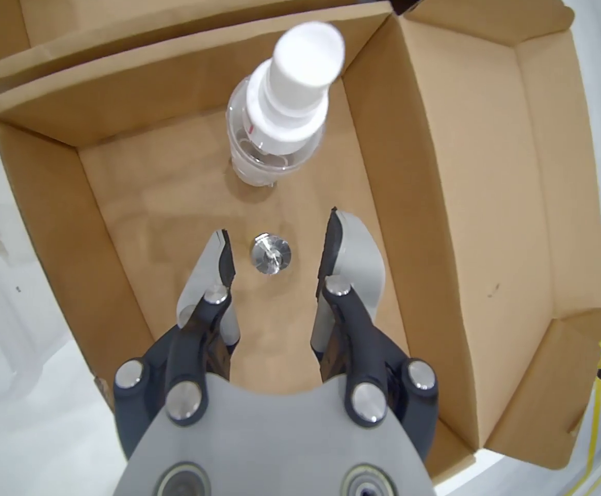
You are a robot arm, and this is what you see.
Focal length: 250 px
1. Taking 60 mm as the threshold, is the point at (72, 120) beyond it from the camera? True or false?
true
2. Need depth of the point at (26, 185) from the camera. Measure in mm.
105
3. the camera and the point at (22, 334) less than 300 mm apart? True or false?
true
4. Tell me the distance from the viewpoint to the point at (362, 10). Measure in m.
0.12
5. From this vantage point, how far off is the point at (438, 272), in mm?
176
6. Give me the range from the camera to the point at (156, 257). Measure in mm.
177
